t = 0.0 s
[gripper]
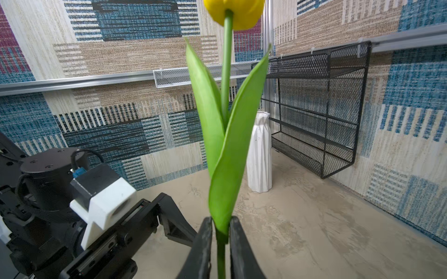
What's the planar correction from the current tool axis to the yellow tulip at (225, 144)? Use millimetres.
3 mm to the right and 49 mm up.
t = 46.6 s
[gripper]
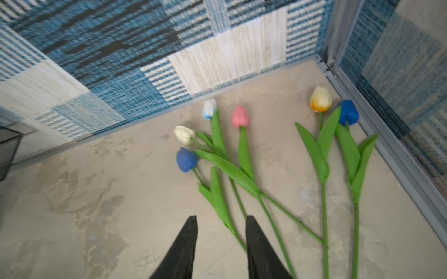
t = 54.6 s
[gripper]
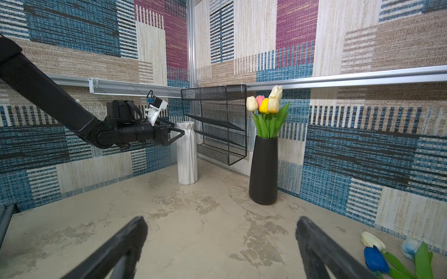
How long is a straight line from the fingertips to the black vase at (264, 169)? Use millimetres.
The black vase at (264, 169) is 440 mm away.
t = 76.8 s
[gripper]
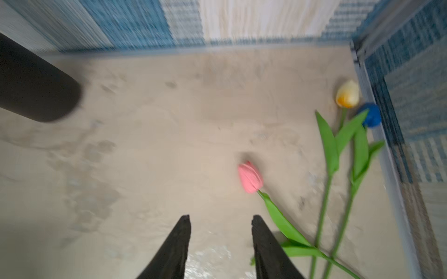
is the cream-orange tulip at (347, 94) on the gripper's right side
Yes.
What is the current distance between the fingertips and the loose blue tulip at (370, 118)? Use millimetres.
That's about 307 mm.
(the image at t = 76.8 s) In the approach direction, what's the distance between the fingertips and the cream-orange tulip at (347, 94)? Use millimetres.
212 mm forward.
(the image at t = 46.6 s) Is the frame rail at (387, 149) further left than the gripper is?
No.
